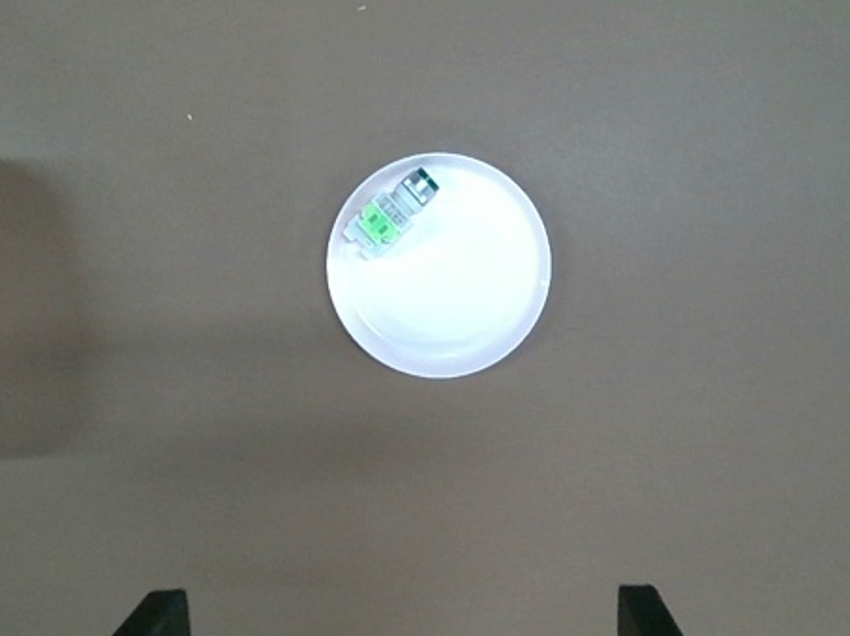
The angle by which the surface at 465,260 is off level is 1 degree.
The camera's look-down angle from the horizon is 83 degrees.
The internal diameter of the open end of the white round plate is 173 mm.
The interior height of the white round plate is 14 mm.
